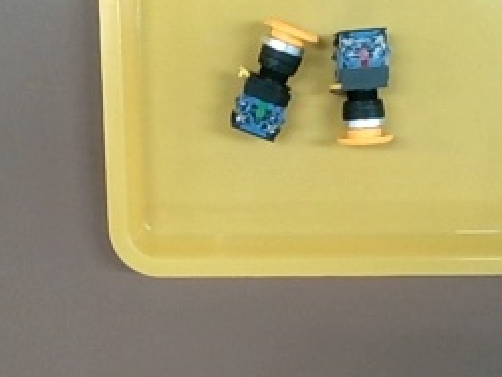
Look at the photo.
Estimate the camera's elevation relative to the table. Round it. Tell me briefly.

It's 57 centimetres up.

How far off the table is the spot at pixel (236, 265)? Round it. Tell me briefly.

It's 2 centimetres up.

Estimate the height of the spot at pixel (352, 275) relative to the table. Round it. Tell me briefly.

It's 2 centimetres up.

